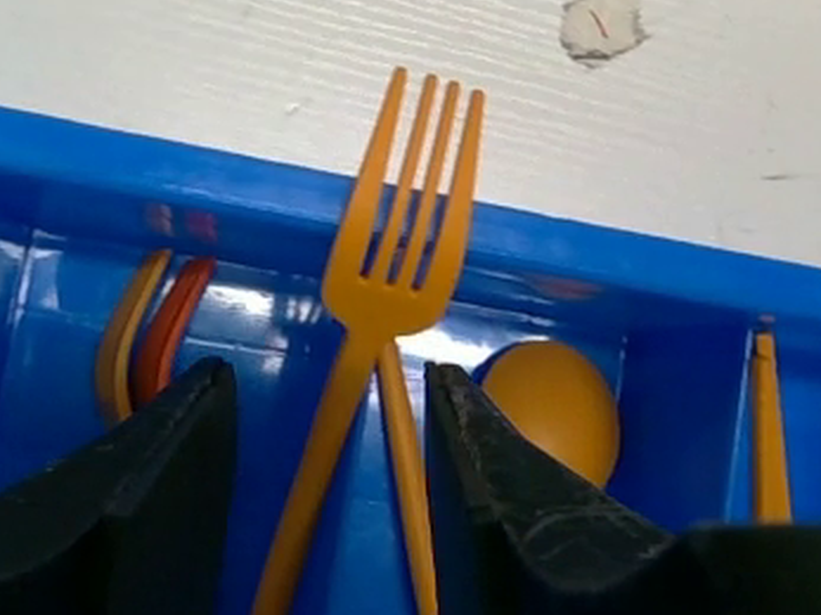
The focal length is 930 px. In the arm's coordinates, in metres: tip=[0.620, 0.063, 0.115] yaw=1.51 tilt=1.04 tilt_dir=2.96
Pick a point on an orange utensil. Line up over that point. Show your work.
Orange utensil: at (386, 303)
Going straight down, the gripper lands at: (270, 392)
Offset right in the picture ≈ 0.012 m
Offset up in the picture ≈ 0.014 m
Picture right, in the arm's axes = (cos(yaw), sin(yaw)) = (cos(1.51), sin(1.51)) = (0.061, 0.998)
Picture up, in the arm's axes = (-sin(yaw), cos(yaw)) = (-0.998, 0.061)
Move = offset right × picture right + offset up × picture up = 0.012 × (0.061, 0.998) + 0.014 × (-0.998, 0.061) = (-0.013, 0.013) m
Goal = tip + move = (0.620, 0.063) + (-0.013, 0.013) = (0.607, 0.076) m
Length of the move = √((-0.013)² + 0.013²) = 0.018 m
Lined up to begin with (within 0.02 m)? 0.018 < 0.02, so yes
